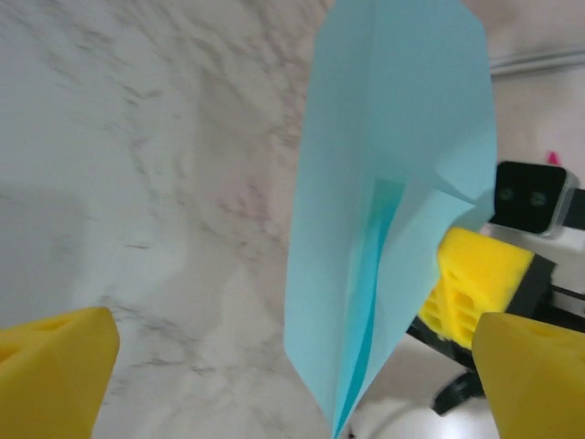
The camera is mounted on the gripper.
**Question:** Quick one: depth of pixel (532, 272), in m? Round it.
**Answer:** 0.16 m.

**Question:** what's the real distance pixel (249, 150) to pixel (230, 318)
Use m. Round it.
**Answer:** 0.15 m.

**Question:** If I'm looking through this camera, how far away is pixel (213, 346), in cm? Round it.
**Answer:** 28 cm.

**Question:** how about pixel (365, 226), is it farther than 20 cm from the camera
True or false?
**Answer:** False.

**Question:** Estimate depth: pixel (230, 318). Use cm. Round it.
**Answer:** 31 cm.

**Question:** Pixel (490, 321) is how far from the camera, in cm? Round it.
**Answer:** 9 cm.

